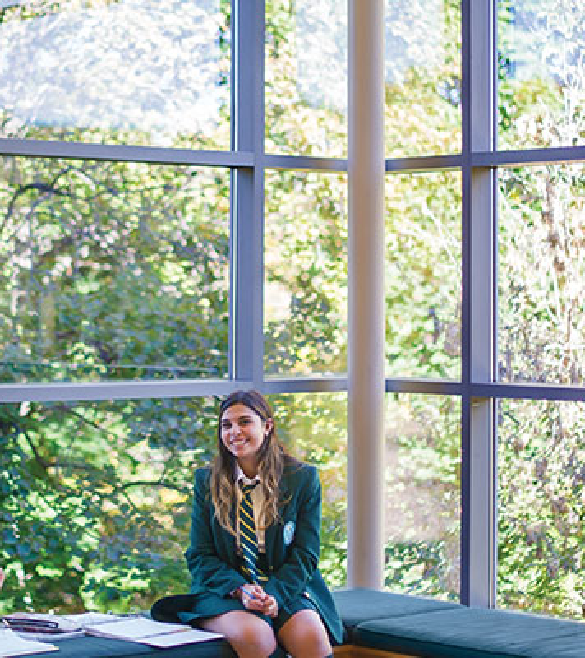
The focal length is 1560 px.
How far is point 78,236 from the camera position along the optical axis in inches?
228

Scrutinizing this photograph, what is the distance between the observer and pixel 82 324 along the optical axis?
5813 mm

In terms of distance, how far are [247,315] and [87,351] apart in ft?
2.31

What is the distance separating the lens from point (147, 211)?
235 inches

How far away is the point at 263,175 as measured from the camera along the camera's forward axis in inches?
244

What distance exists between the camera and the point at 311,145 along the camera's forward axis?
6329 mm

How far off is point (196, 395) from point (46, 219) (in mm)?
900

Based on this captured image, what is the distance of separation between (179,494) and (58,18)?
6.16 feet

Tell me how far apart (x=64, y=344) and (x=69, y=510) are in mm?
621

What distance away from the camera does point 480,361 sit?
6073 mm

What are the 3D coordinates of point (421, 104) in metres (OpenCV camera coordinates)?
(0.52, -0.90, 6.26)

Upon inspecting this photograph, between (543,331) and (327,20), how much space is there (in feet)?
5.10

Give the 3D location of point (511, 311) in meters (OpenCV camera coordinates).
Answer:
(0.85, -0.07, 6.05)

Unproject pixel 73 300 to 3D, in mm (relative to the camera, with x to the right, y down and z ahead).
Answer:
(-820, -107, 5785)

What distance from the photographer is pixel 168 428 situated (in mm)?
6031

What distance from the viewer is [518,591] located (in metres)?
6.04

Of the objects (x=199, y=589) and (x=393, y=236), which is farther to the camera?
(x=393, y=236)

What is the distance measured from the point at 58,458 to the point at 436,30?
2.25 metres

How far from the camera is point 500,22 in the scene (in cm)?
606
